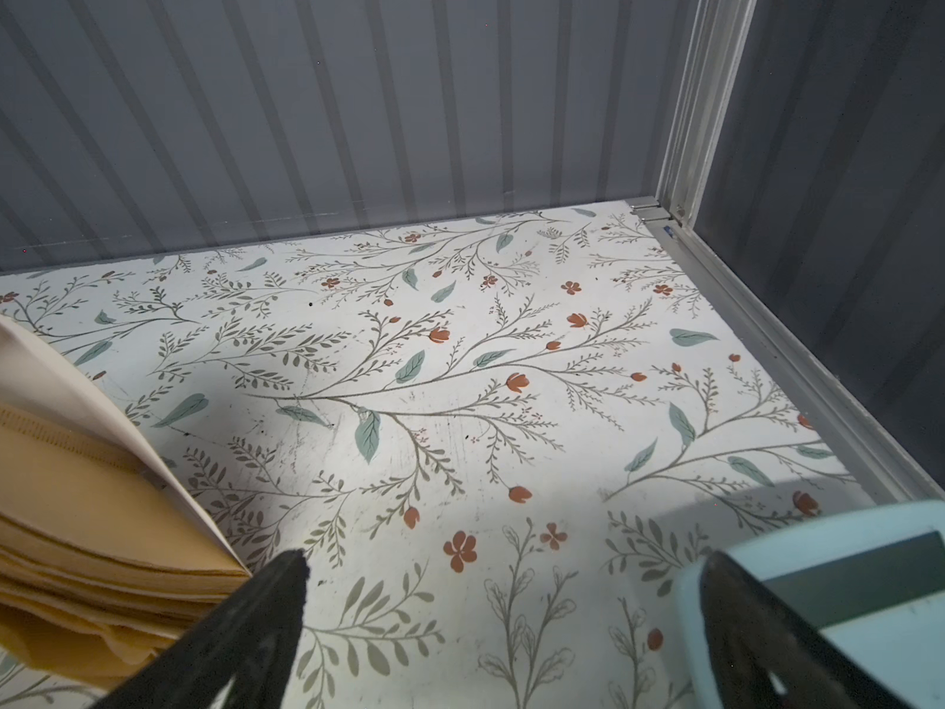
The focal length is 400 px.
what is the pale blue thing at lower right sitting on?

On the white floral-print surface.

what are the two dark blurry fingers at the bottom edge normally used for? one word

Gripping

How far apart sideways are the gripper tips and the pale blue calculator at (x=878, y=589), and in what direction (inches)?

Right 5.4 inches.

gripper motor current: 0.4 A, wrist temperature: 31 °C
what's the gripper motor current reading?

The gripper motor current is 0.4 A.

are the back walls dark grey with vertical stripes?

Yes, dark grey and striped.

fingertips to the pale blue calculator at (x=878, y=589), forward component along the gripper's axis only (inches)?

Approximately 1.1 inches.

